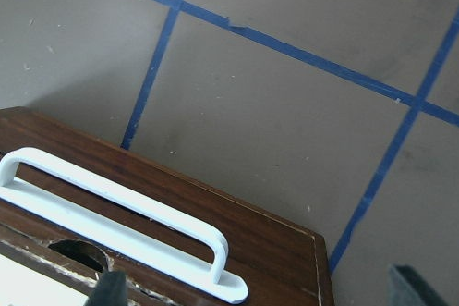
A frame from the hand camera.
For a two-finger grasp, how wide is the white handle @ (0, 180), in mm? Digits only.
39
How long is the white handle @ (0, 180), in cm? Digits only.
16.5
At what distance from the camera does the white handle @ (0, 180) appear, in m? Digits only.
0.292
